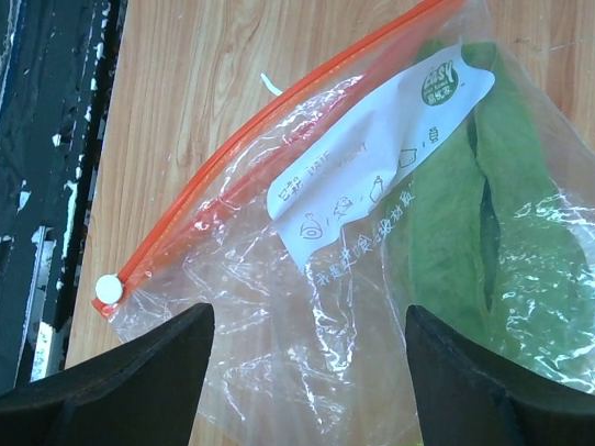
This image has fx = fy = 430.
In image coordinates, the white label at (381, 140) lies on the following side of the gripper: right.
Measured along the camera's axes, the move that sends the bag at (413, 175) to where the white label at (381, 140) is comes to 0.6 inches left, 0.6 inches up and 0.2 inches back.
